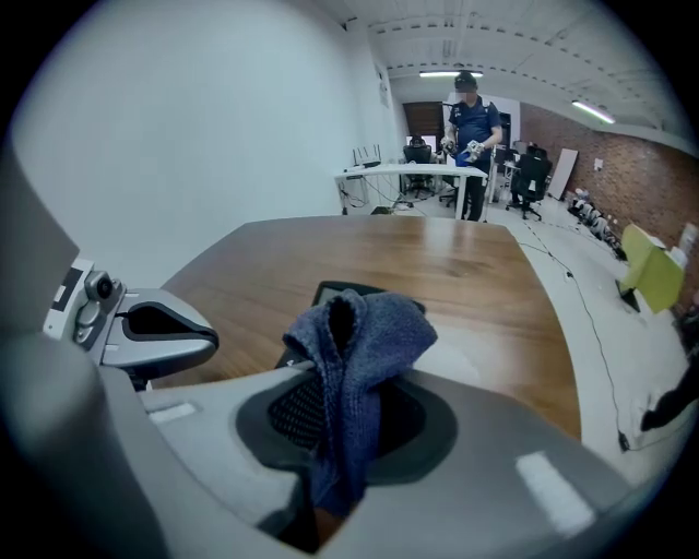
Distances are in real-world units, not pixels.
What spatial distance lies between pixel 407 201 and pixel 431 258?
9.515ft

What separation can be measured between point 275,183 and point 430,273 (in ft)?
3.169

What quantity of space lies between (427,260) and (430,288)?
70 millimetres

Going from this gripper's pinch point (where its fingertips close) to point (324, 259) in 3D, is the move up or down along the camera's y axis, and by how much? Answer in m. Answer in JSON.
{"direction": "up", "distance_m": 0.089}

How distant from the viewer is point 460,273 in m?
0.223

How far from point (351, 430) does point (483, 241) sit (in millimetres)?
372

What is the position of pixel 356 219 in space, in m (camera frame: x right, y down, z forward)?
(0.012, -0.163, 0.448)

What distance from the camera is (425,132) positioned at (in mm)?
3759

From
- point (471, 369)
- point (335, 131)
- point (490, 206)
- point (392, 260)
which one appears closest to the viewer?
point (471, 369)

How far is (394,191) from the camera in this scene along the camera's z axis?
2.624 m

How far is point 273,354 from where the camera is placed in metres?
0.170

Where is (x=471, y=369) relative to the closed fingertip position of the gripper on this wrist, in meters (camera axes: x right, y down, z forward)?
(0.118, 0.033, 0.015)

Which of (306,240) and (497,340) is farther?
(306,240)

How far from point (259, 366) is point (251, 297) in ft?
0.452

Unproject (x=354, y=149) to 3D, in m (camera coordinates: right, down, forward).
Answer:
(0.023, -1.394, 1.515)

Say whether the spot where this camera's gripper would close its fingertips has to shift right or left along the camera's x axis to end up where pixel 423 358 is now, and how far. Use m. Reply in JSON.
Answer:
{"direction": "right", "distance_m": 0.075}

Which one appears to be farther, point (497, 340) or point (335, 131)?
point (335, 131)

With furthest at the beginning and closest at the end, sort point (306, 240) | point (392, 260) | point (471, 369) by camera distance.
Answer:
point (306, 240), point (392, 260), point (471, 369)

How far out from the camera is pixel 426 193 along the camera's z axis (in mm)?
2979

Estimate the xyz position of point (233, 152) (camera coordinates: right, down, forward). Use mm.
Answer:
(-551, -581, 549)

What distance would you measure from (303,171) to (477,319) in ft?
3.998

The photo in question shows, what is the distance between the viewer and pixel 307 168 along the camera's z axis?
1007 mm

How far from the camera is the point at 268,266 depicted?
1.083ft

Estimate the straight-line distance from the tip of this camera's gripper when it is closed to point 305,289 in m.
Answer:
0.167

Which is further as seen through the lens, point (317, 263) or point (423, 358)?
point (317, 263)

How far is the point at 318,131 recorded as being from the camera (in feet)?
3.291

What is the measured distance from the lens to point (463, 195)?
3.720 ft
